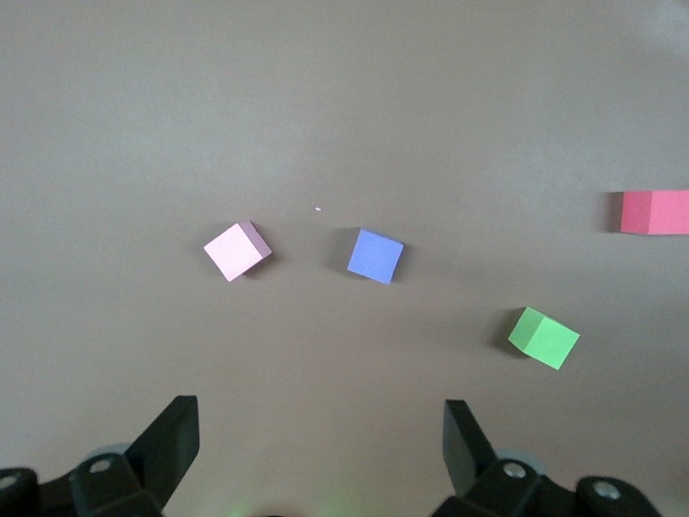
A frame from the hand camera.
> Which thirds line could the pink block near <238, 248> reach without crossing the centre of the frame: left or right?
left
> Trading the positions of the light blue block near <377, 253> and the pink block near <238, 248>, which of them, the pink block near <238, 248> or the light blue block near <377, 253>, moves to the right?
the pink block
